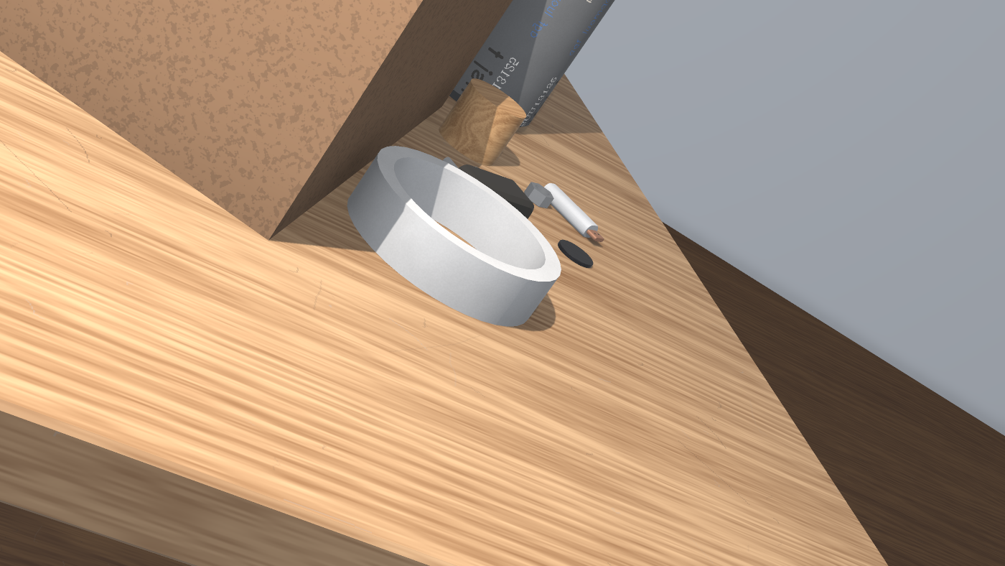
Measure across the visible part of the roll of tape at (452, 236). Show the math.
True size ≈ 8.9 cm
Edge pixels: (363, 177), (543, 297)
Size in pixels = √((543 - 363)² + (297 - 177)²) = 216 px
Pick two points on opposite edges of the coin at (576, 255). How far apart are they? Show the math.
True size ≈ 2.0 cm
Edge pixels: (559, 242), (591, 266)
Size in pixels = √((591 - 559)² + (266 - 242)²) = 40 px
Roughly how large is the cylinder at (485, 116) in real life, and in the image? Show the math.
True size ≈ 4.0 cm
Edge pixels: (461, 153), (502, 92)
Size in pixels = √((502 - 461)² + (153 - 92)²) = 73 px
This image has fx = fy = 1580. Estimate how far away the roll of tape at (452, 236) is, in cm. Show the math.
Distance from the camera = focal length · true size / size in pixels = 1580 · 8.9 / 216 = 65.1 cm
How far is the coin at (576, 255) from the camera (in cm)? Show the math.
Distance from the camera = focal length · true size / size in pixels = 1580 · 2.0 / 40 = 79.0 cm
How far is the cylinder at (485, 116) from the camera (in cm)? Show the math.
Distance from the camera = focal length · true size / size in pixels = 1580 · 4.0 / 73 = 86.6 cm
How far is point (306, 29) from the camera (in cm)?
55.8
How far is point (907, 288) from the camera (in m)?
3.94
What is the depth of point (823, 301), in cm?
395.5
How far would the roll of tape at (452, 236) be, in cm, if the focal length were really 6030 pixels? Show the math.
Distance from the camera = focal length · true size / size in pixels = 6030 · 8.9 / 216 = 248.5 cm
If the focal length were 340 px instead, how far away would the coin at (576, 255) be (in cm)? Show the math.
Distance from the camera = focal length · true size / size in pixels = 340 · 2.0 / 40 = 17.0 cm
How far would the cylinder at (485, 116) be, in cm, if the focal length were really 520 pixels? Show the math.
Distance from the camera = focal length · true size / size in pixels = 520 · 4.0 / 73 = 28.5 cm
